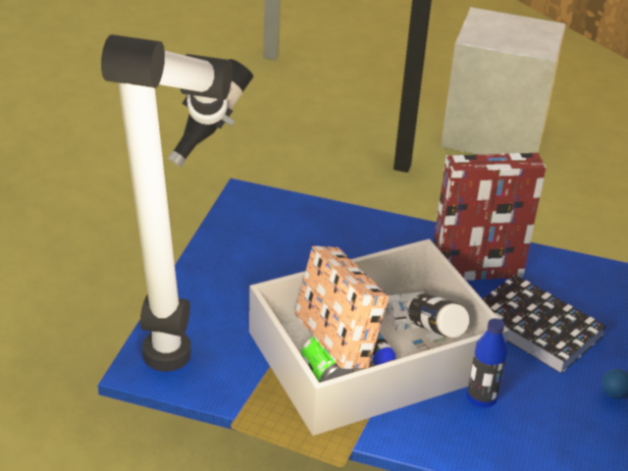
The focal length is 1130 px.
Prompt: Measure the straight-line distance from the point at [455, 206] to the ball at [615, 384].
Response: It comes to 0.47 m.

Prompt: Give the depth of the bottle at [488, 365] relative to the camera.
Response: Around 2.05 m.

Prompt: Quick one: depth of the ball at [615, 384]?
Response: Maybe 2.12 m.

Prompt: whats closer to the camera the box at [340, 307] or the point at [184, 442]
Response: The box at [340, 307], it seems.

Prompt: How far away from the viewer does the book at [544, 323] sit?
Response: Estimated at 2.27 m.

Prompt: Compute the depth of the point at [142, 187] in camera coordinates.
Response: Roughly 1.84 m.

